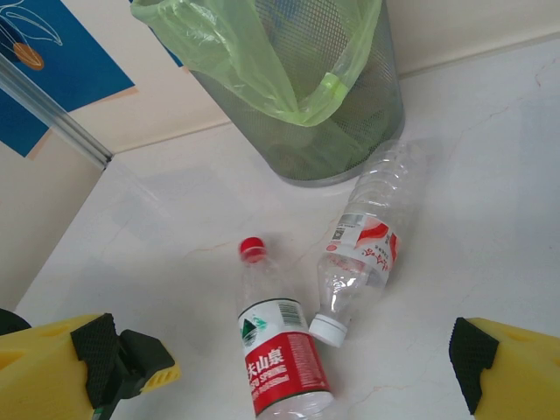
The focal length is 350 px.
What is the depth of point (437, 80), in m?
0.488
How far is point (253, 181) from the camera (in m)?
0.545
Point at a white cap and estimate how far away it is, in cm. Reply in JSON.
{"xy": [327, 330], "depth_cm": 30.1}
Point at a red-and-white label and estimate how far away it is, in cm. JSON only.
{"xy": [284, 369], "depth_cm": 28.3}
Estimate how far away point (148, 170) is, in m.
0.737
